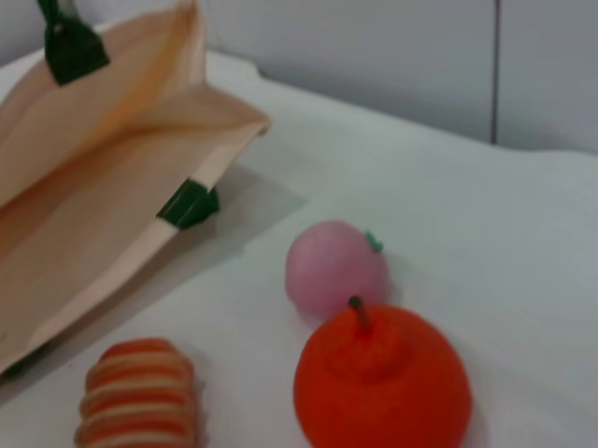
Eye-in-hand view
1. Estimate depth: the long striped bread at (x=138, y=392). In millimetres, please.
304 mm
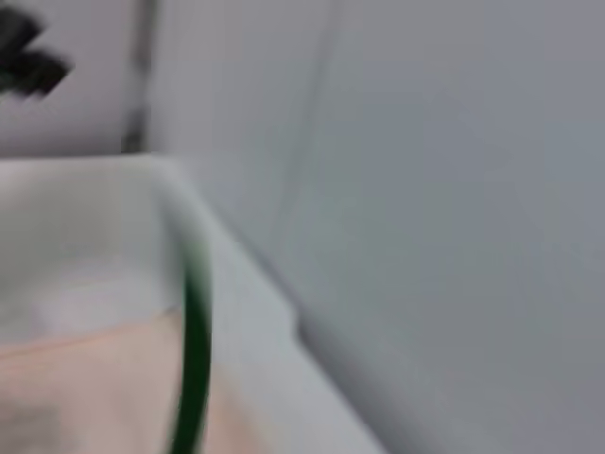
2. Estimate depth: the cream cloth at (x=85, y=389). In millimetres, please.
457 mm
